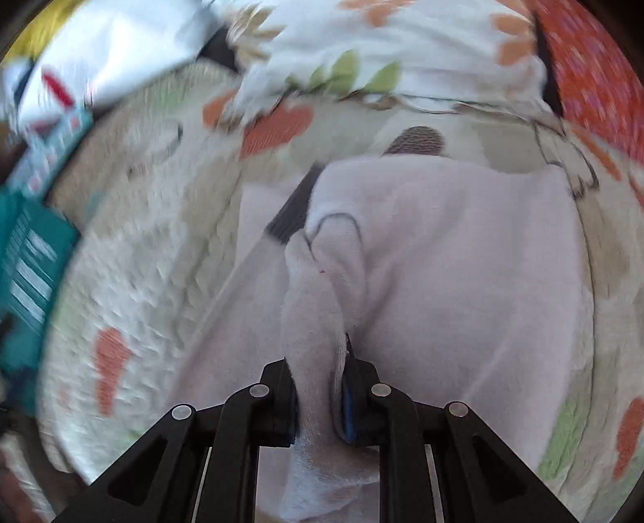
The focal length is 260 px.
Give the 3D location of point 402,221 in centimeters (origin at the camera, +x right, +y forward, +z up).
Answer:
(5.1, 15.4, 2.6)

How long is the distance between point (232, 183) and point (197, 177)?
0.178 ft

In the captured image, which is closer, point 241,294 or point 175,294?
point 241,294

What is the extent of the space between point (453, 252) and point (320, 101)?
0.772 ft

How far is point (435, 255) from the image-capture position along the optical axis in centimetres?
15.1

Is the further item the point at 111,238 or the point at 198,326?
the point at 111,238

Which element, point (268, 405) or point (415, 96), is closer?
point (268, 405)

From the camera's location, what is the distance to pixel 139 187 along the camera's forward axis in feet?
0.895

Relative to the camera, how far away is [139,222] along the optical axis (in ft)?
0.798

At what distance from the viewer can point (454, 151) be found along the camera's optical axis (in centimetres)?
20.2

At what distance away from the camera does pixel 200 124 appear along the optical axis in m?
0.302

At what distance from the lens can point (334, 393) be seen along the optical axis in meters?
0.090

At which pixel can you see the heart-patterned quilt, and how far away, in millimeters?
[162, 238], 224 millimeters

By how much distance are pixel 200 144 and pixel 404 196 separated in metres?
0.266

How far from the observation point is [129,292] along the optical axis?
20.6 centimetres

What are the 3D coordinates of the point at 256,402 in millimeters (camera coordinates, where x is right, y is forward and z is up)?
(-21, 71, -45)

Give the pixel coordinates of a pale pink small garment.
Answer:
[464, 259]

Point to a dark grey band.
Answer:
[292, 210]

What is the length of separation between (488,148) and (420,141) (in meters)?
0.073

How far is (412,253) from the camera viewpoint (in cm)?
15.0
